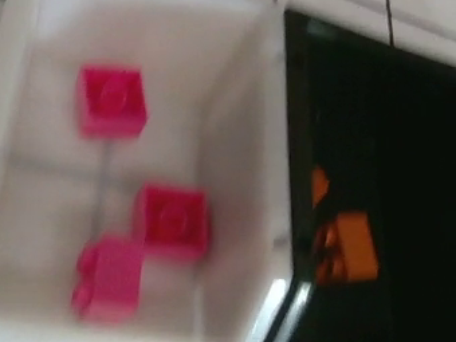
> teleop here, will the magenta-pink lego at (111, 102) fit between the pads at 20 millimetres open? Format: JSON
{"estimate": false}
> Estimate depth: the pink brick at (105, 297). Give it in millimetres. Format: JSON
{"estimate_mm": 218}
